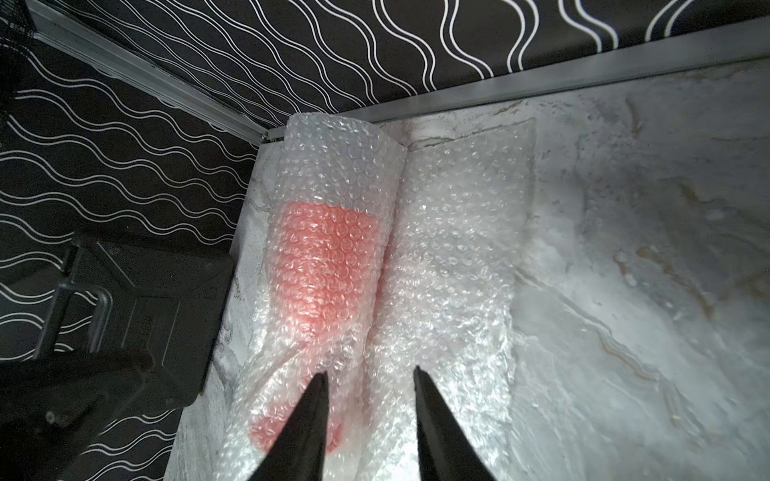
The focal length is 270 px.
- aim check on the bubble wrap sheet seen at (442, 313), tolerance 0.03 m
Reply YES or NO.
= NO
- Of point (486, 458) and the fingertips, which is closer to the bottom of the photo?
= point (486, 458)
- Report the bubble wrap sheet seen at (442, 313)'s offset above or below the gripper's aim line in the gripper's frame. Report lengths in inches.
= down by 1.8
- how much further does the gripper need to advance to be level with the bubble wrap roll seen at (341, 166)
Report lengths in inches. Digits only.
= 5.5
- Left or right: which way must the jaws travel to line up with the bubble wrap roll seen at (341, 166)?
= left
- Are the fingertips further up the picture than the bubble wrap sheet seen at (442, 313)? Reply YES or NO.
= NO
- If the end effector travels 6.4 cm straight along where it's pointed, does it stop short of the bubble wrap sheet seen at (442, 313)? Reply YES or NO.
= YES
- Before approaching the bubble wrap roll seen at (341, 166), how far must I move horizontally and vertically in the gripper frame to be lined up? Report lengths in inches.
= left by 1.1; up by 1.7
